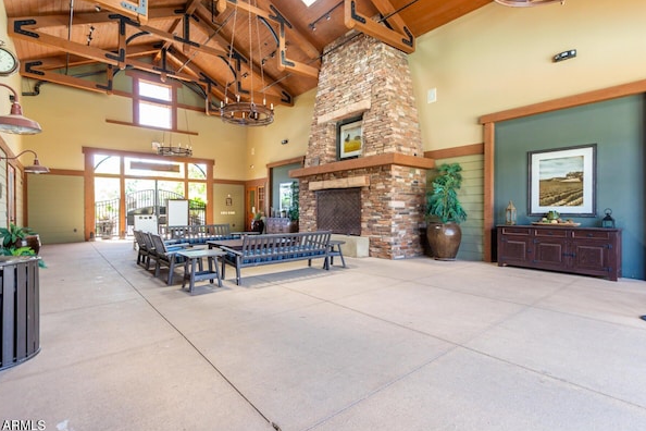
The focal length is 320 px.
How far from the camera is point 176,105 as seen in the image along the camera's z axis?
1375 centimetres

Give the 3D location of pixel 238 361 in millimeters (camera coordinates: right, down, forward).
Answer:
(-623, 1078, 2339)

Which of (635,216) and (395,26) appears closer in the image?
(635,216)

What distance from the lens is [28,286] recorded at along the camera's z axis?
91.5 inches

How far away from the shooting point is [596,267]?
203 inches

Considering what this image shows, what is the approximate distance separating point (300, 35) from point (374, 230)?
636 centimetres

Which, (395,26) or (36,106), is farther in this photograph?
(36,106)

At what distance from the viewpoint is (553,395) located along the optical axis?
6.39 feet

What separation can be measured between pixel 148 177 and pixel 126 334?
40.1ft

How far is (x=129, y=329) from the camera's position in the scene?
299cm

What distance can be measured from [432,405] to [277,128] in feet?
42.3

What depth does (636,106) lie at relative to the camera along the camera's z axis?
5157 mm

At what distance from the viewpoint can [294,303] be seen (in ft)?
12.6

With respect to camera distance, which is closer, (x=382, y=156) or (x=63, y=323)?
(x=63, y=323)

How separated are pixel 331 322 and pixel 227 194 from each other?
13.1 m

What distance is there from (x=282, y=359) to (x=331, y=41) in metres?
9.46

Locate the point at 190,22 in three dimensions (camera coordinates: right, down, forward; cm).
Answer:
(-438, -640, 1041)

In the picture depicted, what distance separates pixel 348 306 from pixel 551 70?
5.95 metres

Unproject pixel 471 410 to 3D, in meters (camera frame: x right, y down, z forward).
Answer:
(0.82, 1.08, 1.79)

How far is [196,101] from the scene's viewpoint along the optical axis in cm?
1433

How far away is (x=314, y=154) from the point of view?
384 inches

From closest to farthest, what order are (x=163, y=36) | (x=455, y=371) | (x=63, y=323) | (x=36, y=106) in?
1. (x=455, y=371)
2. (x=63, y=323)
3. (x=163, y=36)
4. (x=36, y=106)

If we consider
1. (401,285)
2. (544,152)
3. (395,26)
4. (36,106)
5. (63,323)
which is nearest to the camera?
(63,323)
